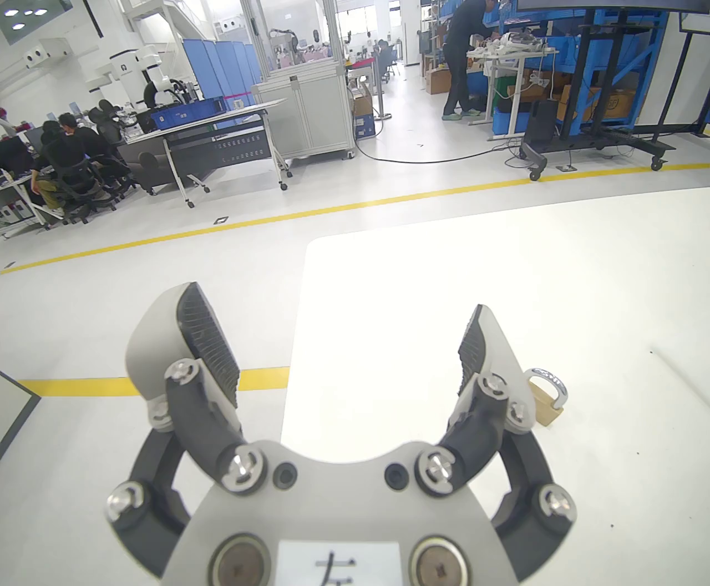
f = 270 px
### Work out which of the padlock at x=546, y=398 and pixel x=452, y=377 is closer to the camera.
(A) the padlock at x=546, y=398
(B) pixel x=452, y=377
(A)

